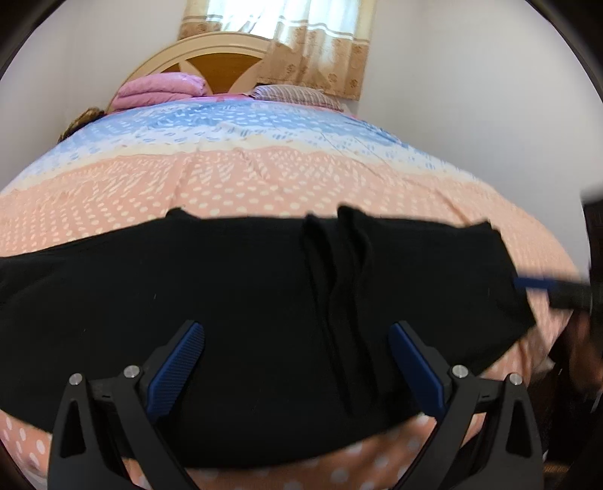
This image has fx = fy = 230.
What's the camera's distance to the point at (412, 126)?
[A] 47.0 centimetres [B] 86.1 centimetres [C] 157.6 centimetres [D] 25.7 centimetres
C
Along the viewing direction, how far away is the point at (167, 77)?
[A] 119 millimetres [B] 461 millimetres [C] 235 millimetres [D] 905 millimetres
D
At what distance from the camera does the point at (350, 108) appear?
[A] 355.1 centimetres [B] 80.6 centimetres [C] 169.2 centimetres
C
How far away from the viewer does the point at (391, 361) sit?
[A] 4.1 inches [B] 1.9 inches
A
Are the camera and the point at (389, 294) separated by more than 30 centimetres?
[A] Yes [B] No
B
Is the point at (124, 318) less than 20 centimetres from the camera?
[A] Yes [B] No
A
